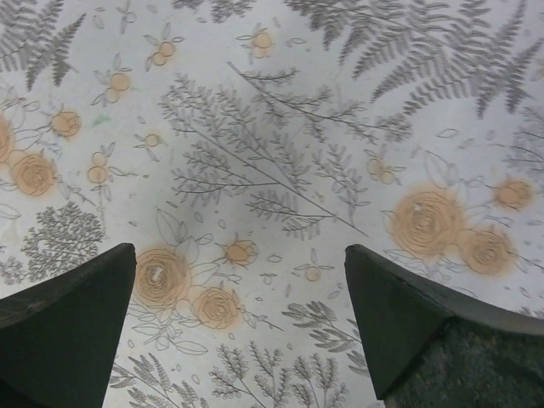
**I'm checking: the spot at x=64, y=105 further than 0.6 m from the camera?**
No

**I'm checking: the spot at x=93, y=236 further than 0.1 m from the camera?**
Yes

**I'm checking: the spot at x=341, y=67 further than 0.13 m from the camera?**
Yes

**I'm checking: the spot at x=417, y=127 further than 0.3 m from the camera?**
No

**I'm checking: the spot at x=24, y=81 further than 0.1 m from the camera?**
Yes

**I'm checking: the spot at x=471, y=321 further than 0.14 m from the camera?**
No

